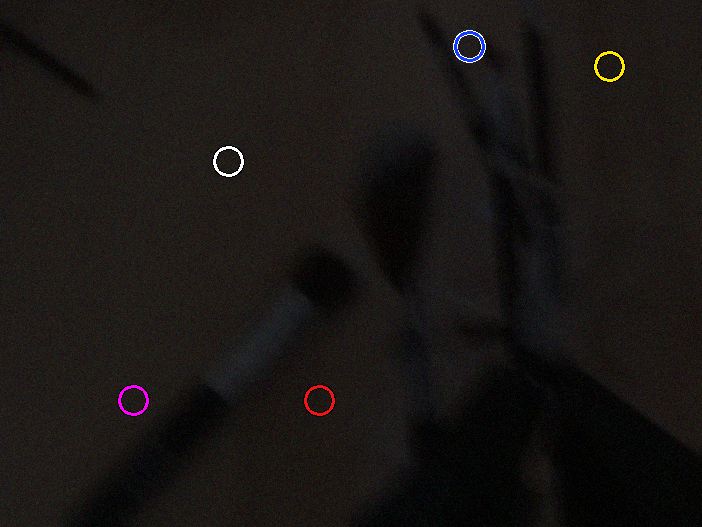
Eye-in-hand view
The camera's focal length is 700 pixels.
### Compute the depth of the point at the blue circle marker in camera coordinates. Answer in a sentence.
I'd say 14.1 inches.

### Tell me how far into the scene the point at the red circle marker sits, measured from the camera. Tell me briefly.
About 9.7 inches from the camera.

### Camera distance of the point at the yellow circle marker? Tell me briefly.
Depth: 14.8 inches.

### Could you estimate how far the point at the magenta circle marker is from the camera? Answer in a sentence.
It's 9.3 inches away.

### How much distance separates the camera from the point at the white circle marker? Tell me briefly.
11.5 inches from the camera.

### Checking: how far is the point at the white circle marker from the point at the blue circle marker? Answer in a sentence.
It's about 5.7 inches.

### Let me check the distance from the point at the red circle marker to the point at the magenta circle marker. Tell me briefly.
Somewhere around 2.3 inches.

